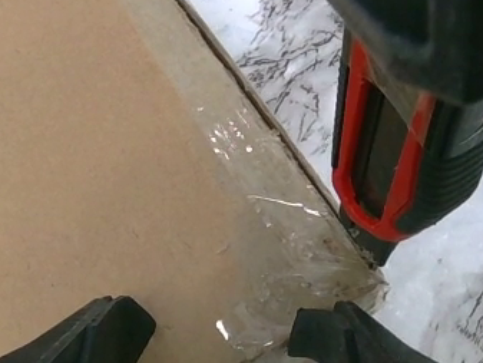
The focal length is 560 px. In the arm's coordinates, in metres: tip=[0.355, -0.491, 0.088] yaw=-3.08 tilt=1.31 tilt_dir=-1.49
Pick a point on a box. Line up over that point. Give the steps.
Box: at (25, 138)
Spot straight below the gripper: (227, 311)
Error right in the picture: about -0.066 m
Error up in the picture: about 0.057 m
Picture right, in the arm's axes = (cos(yaw), sin(yaw)) = (cos(-3.08), sin(-3.08)) = (-0.998, -0.062)
Picture up, in the arm's axes = (-sin(yaw), cos(yaw)) = (0.062, -0.998)
Move = error right * picture right + error up * picture up = -0.066 * (-0.998, -0.062) + 0.057 * (0.062, -0.998) = (0.069, -0.053) m
Target = tip + move = (0.355, -0.491) + (0.069, -0.053) = (0.424, -0.544) m
Distance to move = sqrt(0.069^2 + (-0.053)^2) = 0.087 m
Lined up to begin with (within 0.02 m)? 0.087 >= 0.02, so no
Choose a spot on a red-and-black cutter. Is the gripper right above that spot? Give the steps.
Red-and-black cutter: at (410, 157)
Spot straight below the gripper: (227, 311)
Error right in the picture: about 0.040 m
Error up in the picture: about 0.009 m
Picture right, in the arm's axes = (cos(yaw), sin(yaw)) = (cos(-3.08), sin(-3.08)) = (-0.998, -0.062)
Picture up, in the arm's axes = (-sin(yaw), cos(yaw)) = (0.062, -0.998)
Move = error right * picture right + error up * picture up = 0.040 * (-0.998, -0.062) + 0.009 * (0.062, -0.998) = (-0.039, -0.011) m
Target = tip + move = (0.355, -0.491) + (-0.039, -0.011) = (0.316, -0.502) m
Distance to move = sqrt((-0.039)^2 + (-0.011)^2) = 0.041 m
Lined up (within 0.02 m)? 0.041 >= 0.02, so no
